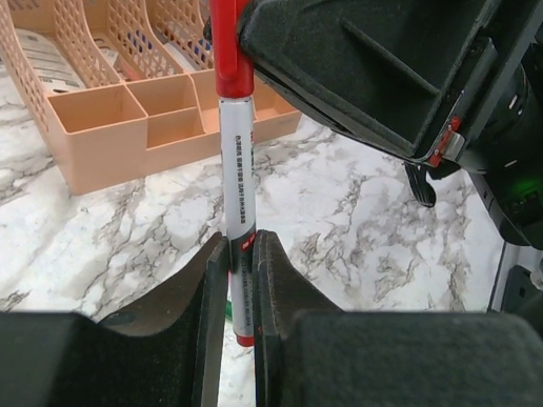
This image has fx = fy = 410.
How far is point x=289, y=166 from where the picture was taken?
A: 56.2 centimetres B: 36.1 centimetres
A
Tell me how far into the scene point x=501, y=373 sits, measured from the camera. Measure in centimetres.
3.2 centimetres.
Estimate the true distance between point x=501, y=373 and point x=374, y=252.
A: 47.9 centimetres B: 81.4 centimetres
A
I'm trying to figure out if point x=374, y=252 or point x=324, y=106 is closer to the camera. Which?
A: point x=324, y=106 B: point x=374, y=252
A
More than 20 centimetres between the camera and point x=19, y=298?
A: No B: Yes
B
I want to know how far point x=417, y=4 is from the camera.
A: 13.8 centimetres B: 29.1 centimetres
A
Point x=127, y=220 is how far from the camera?
A: 43.7 centimetres B: 88.3 centimetres C: 10.7 centimetres D: 21.6 centimetres
A
